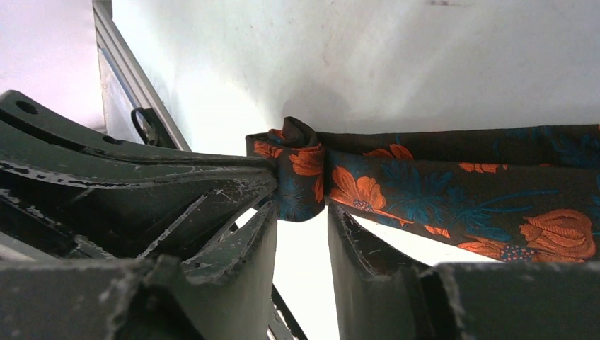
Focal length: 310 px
How far across, left or right, is the flowered fabric at pixel (488,190) from the jaws in cm? Just the number. Count left as positive. -> -7
Please tell me the depth of the flowered fabric at pixel (488,190) as seen from the camera. [cm] Just the number. -> 11
